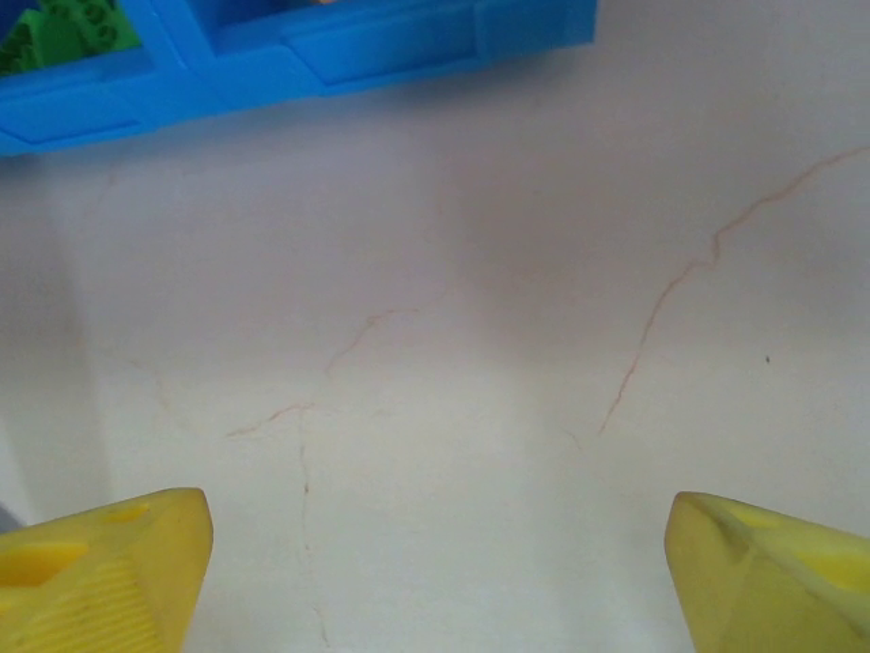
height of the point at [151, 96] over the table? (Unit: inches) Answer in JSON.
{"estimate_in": 1.7}
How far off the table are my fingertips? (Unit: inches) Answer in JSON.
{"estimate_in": 4.6}
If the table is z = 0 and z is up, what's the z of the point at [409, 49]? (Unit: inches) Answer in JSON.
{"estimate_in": 1.5}
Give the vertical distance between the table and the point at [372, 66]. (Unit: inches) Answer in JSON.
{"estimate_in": 1.3}
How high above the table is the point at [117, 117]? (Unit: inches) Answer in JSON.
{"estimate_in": 1.4}
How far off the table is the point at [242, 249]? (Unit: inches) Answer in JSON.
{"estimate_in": 0.0}
